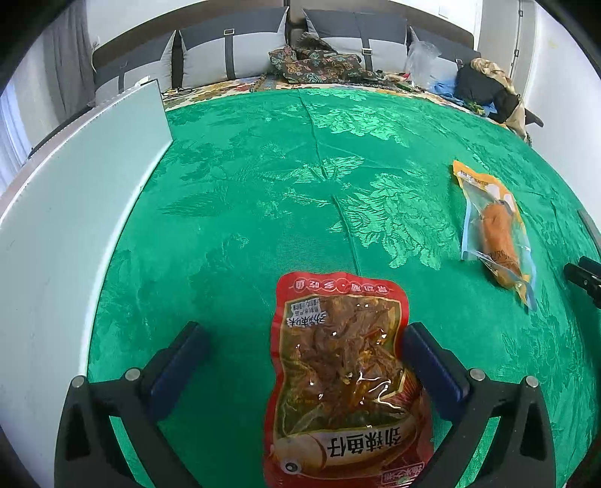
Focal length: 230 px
1. How far does the camera sit from the red snack pouch? Round it. Don't guess: give 'unknown' if it isn't shown.
4 inches
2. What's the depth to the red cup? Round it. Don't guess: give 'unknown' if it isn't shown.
unknown
3. Is the spot at pixel <384, 348> at a shallower depth than the spot at pixel <332, 68>? True or false?
true
